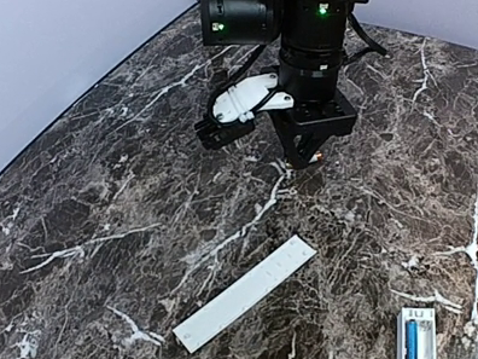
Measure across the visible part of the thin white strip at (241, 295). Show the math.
Actual span: about 14.8 cm
Edges: (182, 342), (307, 245)
Span in pixels = sqrt((307 - 182)^2 + (342 - 245)^2) = 158 px
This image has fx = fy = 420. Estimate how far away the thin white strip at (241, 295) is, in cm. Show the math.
Distance from the camera = focal length * actual span / span in pixels = 420 * 14.8 / 158 = 39.3 cm
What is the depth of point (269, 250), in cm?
39.5
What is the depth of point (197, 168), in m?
0.489
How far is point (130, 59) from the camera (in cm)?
70.7
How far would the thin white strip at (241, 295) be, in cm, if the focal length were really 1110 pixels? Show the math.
Distance from the camera = focal length * actual span / span in pixels = 1110 * 14.8 / 158 = 104.0 cm
